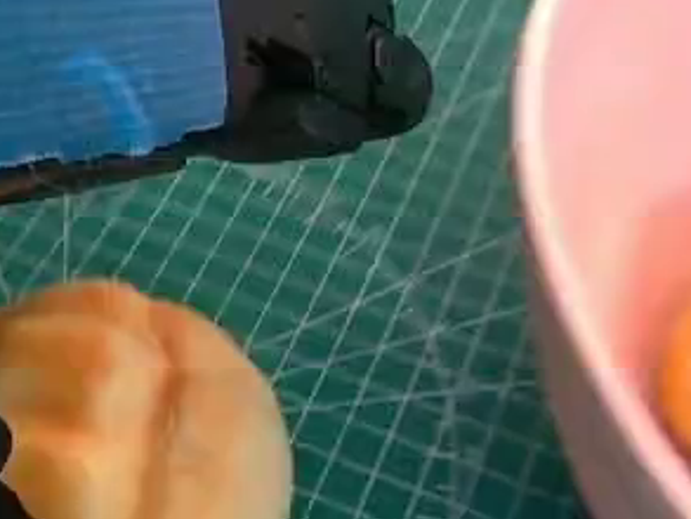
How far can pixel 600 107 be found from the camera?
17.3 centimetres

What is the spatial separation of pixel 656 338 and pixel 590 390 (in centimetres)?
9.7

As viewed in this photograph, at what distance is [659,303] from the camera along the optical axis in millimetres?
199

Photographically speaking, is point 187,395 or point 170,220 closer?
point 187,395

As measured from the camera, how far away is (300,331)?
0.708 feet

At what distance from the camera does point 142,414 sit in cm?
15.2

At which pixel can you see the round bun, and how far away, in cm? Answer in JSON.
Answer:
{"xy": [121, 447], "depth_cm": 14.6}

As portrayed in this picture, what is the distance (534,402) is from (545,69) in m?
0.095

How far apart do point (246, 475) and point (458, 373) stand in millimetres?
67

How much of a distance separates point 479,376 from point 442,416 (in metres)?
0.013

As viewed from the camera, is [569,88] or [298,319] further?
[298,319]

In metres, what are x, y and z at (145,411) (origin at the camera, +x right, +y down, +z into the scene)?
(-0.034, 0.026, 0.152)

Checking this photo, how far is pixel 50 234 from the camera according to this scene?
0.760ft

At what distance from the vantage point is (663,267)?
201mm

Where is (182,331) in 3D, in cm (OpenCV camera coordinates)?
(-3.0, 1.3, 16.8)

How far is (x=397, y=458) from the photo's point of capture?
198mm

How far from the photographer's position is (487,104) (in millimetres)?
258
